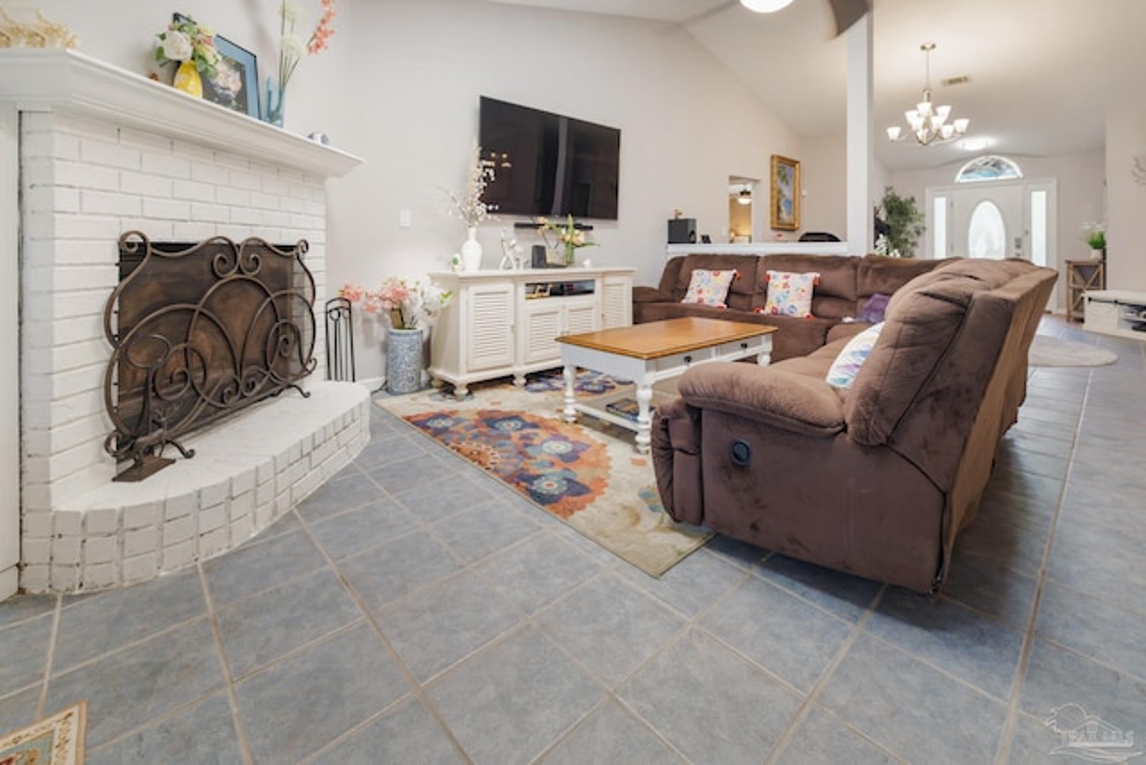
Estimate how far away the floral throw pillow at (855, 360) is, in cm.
177.7
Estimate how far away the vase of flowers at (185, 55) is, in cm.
208.4
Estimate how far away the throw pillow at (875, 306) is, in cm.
384.0
